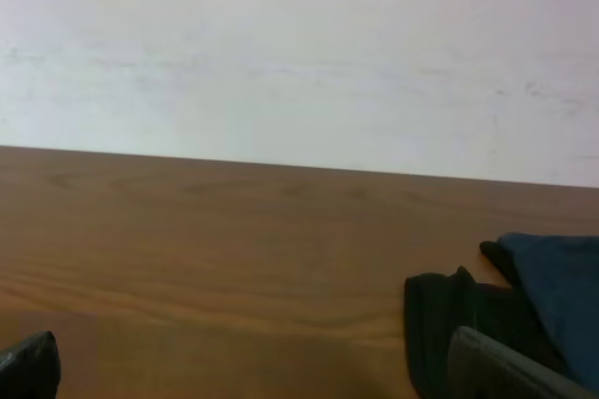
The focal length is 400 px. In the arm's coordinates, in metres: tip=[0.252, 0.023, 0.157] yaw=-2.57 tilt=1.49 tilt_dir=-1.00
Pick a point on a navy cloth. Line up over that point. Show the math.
Navy cloth: at (576, 273)
Spot straight below the gripper: below the picture
Offset right in the picture ~ 0.291 m
Offset up in the picture ~ 0.217 m
Picture right, in the arm's axes = (cos(yaw), sin(yaw)) = (cos(-2.57), sin(-2.57)) = (-0.841, -0.541)
Picture up, in the arm's axes = (-sin(yaw), cos(yaw)) = (0.541, -0.841)
Move = offset right * picture right + offset up * picture up = 0.291 * (-0.841, -0.541) + 0.217 * (0.541, -0.841) = (-0.127, -0.340) m
New position = tip + move = (0.252, 0.023) + (-0.127, -0.340) = (0.125, -0.317) m
Length of the move = sqrt((-0.127)**2 + (-0.340)**2) = 0.363 m
Lined up already (within 0.02 m)? 0.363 >= 0.02, so no
